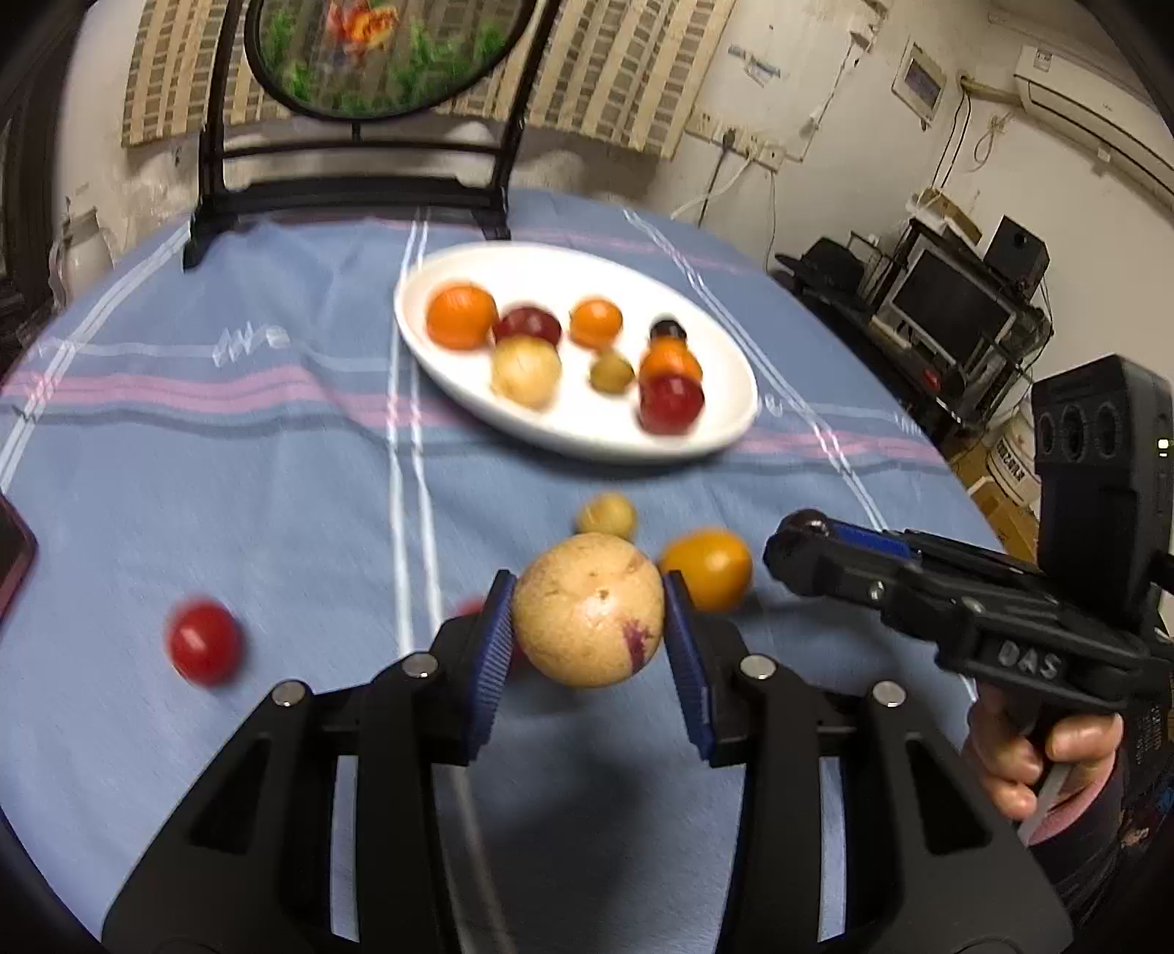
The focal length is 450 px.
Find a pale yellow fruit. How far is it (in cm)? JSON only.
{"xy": [589, 610], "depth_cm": 9.8}
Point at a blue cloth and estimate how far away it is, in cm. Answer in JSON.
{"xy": [294, 478], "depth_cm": 18.0}
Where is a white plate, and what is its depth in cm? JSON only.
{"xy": [723, 434], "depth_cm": 24.4}
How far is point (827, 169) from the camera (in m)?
1.063
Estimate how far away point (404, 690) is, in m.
0.067
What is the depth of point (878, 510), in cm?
29.3
